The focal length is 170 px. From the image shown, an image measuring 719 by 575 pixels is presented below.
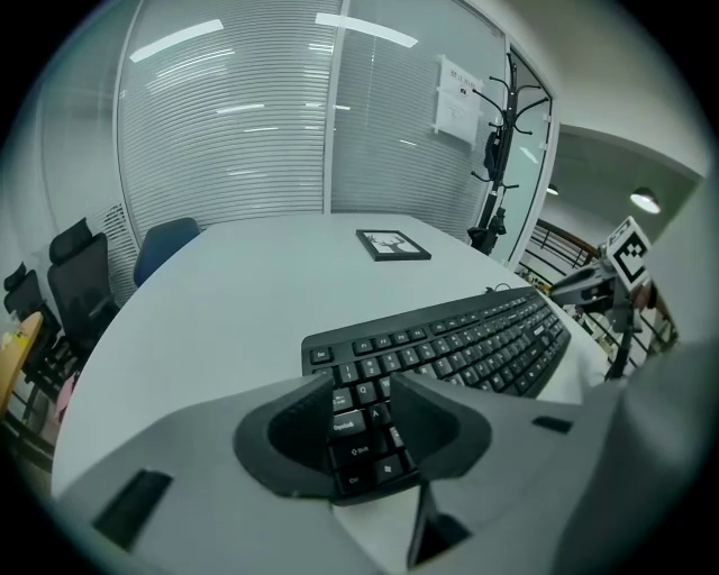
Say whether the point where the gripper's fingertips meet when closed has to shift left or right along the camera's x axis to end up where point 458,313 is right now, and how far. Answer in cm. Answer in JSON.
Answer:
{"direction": "right", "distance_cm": 11.2}

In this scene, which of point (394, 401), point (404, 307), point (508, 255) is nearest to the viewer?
point (394, 401)

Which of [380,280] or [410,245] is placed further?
[410,245]

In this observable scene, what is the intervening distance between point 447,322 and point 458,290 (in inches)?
6.61

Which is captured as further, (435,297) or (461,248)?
(461,248)

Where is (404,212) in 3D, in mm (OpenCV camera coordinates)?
(251, -429, 899)

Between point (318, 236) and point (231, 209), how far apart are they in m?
0.523

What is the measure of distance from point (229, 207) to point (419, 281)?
0.846m

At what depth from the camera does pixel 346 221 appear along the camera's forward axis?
2.138 feet

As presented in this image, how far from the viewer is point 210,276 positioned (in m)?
0.283

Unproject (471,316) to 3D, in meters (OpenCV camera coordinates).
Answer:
(0.137, 0.035, 0.187)

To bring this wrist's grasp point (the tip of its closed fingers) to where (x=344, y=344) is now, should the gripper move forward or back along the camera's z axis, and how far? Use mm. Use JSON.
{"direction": "forward", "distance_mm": 44}

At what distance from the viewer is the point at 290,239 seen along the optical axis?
1.493 ft

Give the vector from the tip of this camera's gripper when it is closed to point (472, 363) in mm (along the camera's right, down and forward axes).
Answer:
(105, 23, 34)

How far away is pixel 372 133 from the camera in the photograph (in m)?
0.614

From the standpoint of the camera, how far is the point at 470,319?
0.182 meters

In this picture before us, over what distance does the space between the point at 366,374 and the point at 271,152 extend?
2.799 feet

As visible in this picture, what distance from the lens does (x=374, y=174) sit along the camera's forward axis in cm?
73.7

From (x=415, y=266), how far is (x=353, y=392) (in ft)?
1.021

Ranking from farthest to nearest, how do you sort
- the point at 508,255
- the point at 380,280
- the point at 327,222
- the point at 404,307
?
the point at 508,255 > the point at 327,222 > the point at 380,280 > the point at 404,307

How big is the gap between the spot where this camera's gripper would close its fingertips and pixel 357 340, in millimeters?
49

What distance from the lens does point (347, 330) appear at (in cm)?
16.6

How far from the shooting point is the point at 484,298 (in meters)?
0.220

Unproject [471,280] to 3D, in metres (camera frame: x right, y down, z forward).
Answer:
(0.254, -0.018, 0.349)

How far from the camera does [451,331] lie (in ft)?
0.562

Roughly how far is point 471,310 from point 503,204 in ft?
5.391
